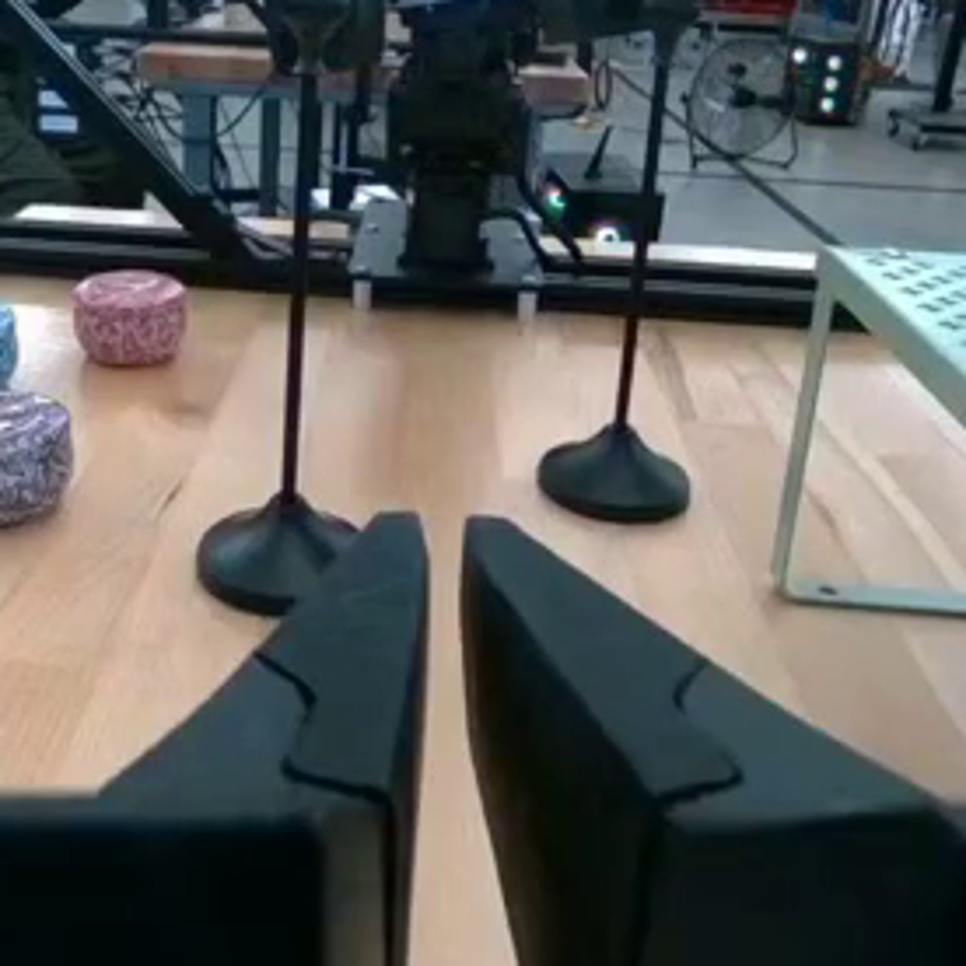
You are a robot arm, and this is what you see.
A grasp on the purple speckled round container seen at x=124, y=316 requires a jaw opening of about 6 cm.
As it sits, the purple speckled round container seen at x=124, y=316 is 3 cm tall.
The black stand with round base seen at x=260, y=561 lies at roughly 43 cm from the camera.
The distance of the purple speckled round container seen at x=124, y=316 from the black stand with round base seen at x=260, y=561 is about 23 cm.
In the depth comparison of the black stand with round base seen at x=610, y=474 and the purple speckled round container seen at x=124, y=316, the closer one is the black stand with round base.
